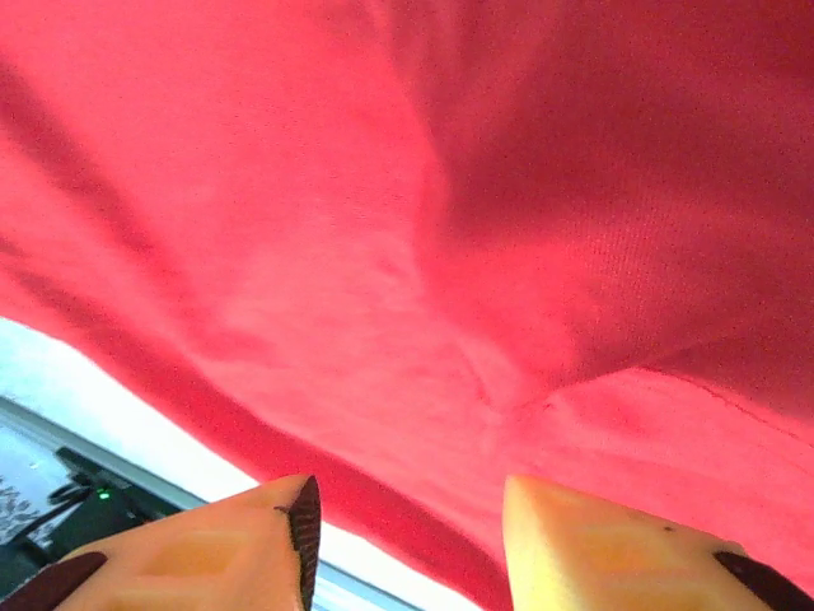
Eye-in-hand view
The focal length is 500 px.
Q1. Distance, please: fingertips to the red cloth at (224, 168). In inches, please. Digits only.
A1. 4.0

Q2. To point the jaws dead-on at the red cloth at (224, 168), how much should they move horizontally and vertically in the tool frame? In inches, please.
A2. left: 2.0, up: 1.9

